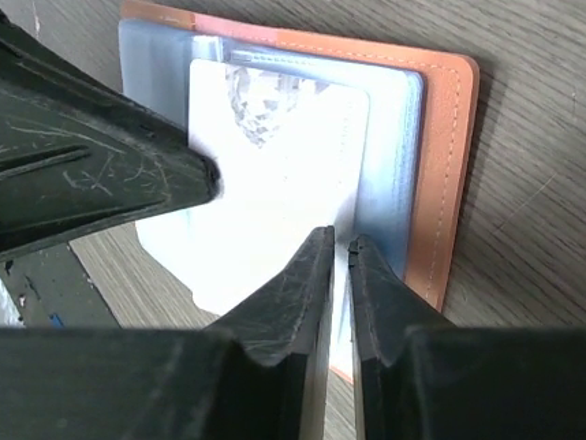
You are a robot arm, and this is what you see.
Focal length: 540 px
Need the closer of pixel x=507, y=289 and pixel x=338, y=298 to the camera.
Pixel x=507, y=289.
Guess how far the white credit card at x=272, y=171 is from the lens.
About 16.2 cm.
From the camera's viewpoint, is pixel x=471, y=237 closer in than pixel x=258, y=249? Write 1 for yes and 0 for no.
1
